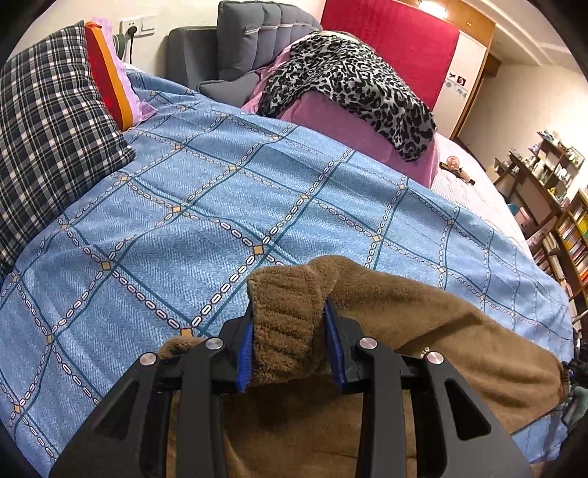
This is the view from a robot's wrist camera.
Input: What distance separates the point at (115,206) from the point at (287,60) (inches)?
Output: about 46 inches
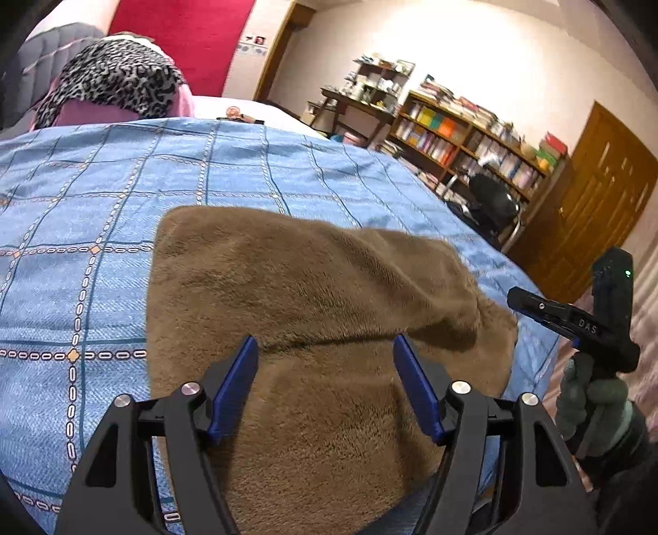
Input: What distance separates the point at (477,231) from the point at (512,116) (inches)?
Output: about 51 inches
